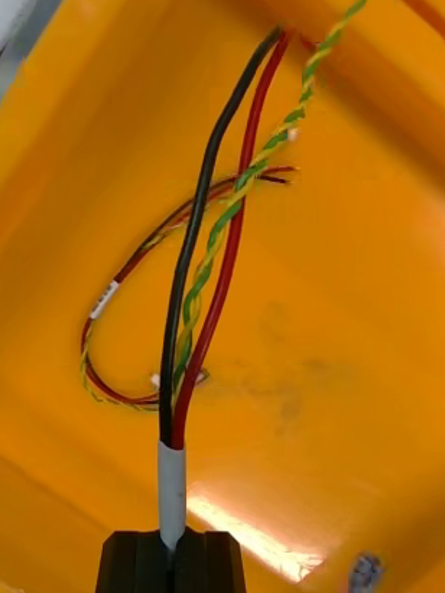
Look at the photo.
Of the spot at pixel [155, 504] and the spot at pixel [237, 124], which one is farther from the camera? The spot at pixel [155, 504]
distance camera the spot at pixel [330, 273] 10.9 inches
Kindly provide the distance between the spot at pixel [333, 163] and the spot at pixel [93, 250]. 4.7 inches
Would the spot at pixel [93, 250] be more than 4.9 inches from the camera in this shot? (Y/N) Y
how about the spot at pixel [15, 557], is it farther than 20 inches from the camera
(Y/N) N
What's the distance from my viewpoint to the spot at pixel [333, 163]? 10.2 inches
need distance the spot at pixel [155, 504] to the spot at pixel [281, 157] 8.0 inches
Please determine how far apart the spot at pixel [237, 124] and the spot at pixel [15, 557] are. 9.1 inches
